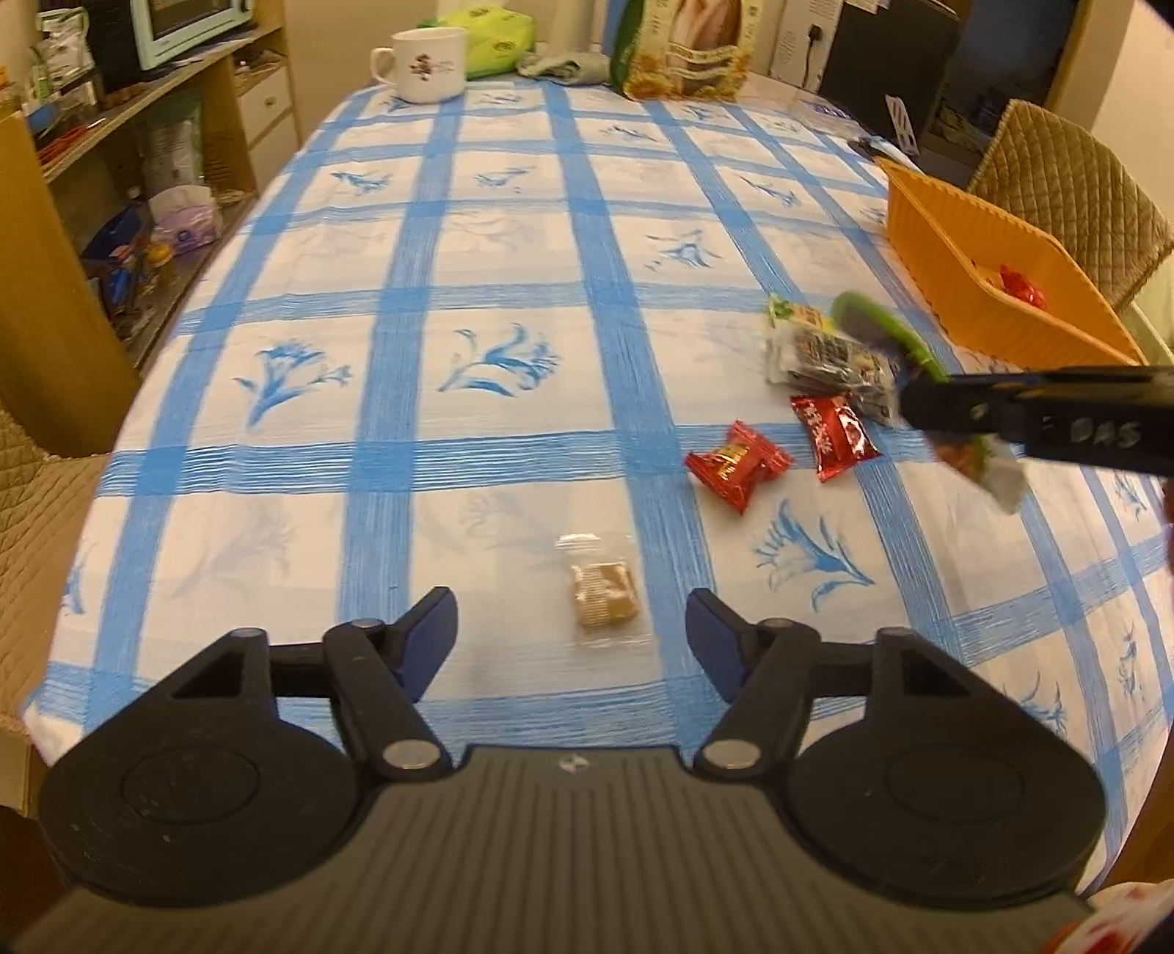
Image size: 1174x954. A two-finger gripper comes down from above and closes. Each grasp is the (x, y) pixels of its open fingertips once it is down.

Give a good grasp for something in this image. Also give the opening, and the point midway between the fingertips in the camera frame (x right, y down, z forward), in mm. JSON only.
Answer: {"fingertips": [[542, 605], [666, 591]], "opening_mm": 48, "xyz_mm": [12, 50, 198]}

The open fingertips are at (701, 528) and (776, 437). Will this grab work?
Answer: Yes

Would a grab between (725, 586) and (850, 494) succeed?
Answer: No

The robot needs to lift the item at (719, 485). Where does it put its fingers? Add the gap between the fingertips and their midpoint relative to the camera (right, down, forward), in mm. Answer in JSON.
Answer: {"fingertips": [[660, 446], [806, 495]], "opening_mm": 71, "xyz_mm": [72, 3, 236]}

